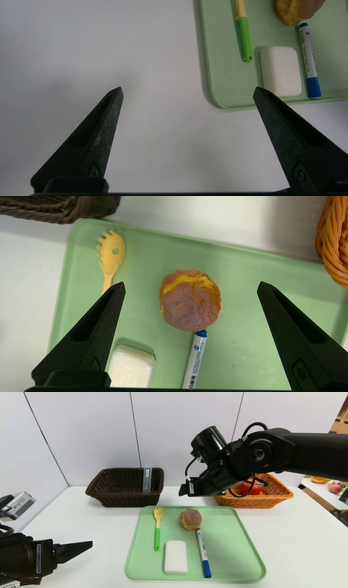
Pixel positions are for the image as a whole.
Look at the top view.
The true width of the soap seen at [280, 71] is 6.5 cm.
The range from the camera to the soap seen at [280, 71] is 28.7 cm.
From where the picture was taken, the tray seen at [228, 79] is about 28.8 cm away.
